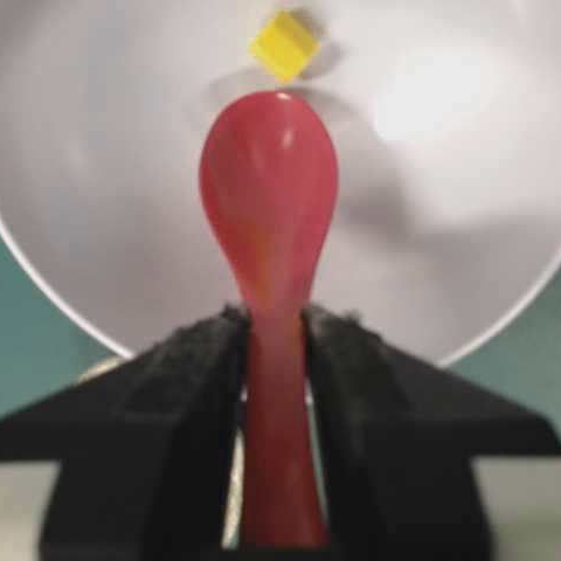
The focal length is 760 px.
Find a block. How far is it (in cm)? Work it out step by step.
Position in the image: (284, 44)
Opposite edges: (265, 28), (304, 67)
Apparent span = √((304 - 265)² + (67 - 28)²) = 55 px
Real span ≈ 1.6 cm
Distance from the camera = focal length · real span / apparent span = 760 · 1.6 / 55 = 22.1 cm
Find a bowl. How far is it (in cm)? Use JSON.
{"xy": [482, 175], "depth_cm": 21.4}
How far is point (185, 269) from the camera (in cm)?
23.2
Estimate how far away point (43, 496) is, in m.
0.070
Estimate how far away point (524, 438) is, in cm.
8.0
